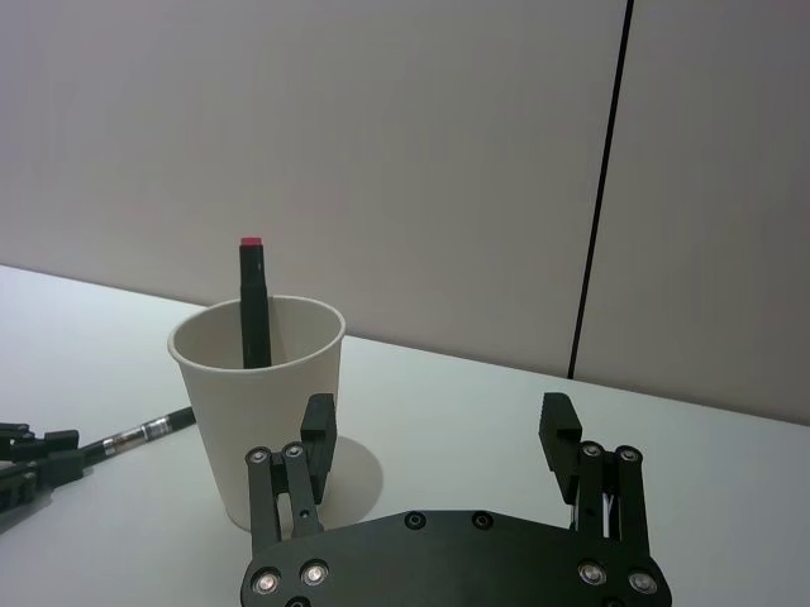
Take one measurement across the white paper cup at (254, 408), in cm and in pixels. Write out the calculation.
Real size ≈ 7.1 cm
Opposite edges: (199, 428), (337, 379)
Apparent size = √((337 − 199)² + (428 − 379)²) = 146 px
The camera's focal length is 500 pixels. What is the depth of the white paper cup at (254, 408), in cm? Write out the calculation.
Depth = focal length × real size / apparent size = 500 × 7.1 / 146 = 24.3 cm
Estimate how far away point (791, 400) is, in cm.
37.5
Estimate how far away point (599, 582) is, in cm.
10.1
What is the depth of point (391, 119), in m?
0.41
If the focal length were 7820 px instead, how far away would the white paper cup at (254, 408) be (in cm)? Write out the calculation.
Depth = focal length × real size / apparent size = 7820 × 7.1 / 146 = 380.3 cm
